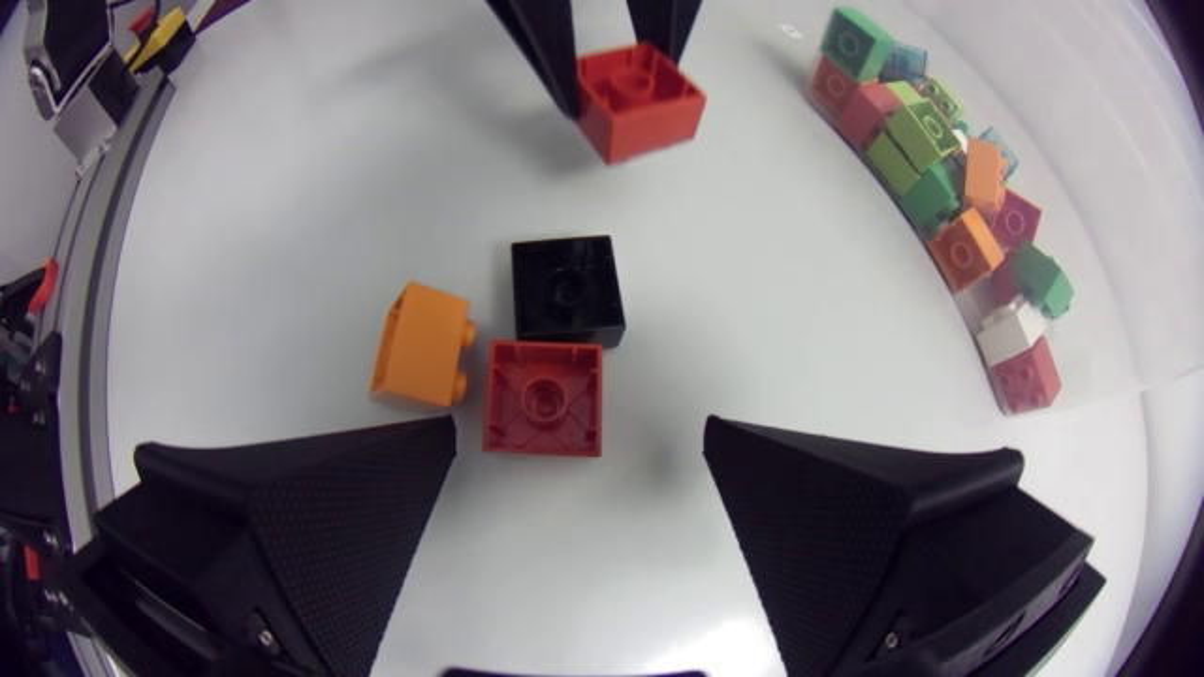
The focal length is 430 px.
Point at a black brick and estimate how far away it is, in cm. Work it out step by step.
Pixel: (567, 292)
Edge pixels: (514, 297), (619, 290)
Span in the image = √((619 − 514)² + (297 − 290)²) = 105 px
Actual span ≈ 3.2 cm
Distance = focal length × actual span / span in the image = 430 × 3.2 / 105 = 13.1 cm
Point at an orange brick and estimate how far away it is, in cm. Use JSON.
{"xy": [424, 343], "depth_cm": 10.9}
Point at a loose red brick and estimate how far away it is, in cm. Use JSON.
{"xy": [546, 397], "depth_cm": 11.9}
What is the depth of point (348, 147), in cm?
17.4
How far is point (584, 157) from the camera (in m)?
0.174
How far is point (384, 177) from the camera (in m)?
0.167
